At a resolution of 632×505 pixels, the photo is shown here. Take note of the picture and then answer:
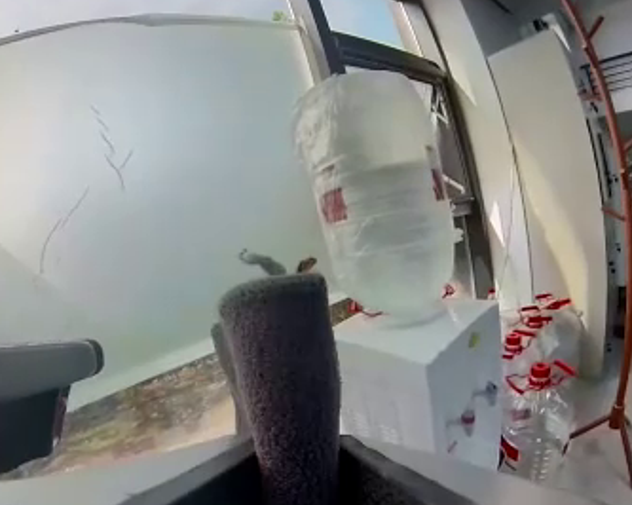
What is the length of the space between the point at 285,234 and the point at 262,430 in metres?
1.013

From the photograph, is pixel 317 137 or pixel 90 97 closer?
pixel 317 137

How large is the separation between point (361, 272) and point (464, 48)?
1793 millimetres

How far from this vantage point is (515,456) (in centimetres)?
73.4

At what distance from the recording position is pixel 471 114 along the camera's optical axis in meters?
1.582

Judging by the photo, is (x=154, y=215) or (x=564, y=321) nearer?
(x=154, y=215)

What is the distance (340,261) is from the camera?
0.569m

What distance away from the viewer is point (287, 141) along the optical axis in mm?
1122

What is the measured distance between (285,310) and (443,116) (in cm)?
197.5

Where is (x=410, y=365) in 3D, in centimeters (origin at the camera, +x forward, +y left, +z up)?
(42.4, -15.4, -17.7)

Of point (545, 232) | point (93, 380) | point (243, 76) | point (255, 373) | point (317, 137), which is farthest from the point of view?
point (545, 232)

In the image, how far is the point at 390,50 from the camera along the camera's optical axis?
1.371 m

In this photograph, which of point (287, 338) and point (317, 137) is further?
point (317, 137)

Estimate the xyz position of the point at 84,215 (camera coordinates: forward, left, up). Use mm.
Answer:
(716, 680, 131)

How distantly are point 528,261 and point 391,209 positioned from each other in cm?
150.0

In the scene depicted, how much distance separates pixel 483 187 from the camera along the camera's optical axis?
1.631 metres

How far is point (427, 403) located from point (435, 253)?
25.2 centimetres

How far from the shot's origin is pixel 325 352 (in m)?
0.087

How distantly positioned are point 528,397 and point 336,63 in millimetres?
1448

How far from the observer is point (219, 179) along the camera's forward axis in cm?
95.7

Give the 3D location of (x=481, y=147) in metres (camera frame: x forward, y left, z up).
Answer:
(1.587, -0.980, 0.651)

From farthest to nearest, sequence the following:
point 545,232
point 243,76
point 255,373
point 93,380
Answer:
point 545,232, point 243,76, point 93,380, point 255,373

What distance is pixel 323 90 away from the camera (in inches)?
19.53
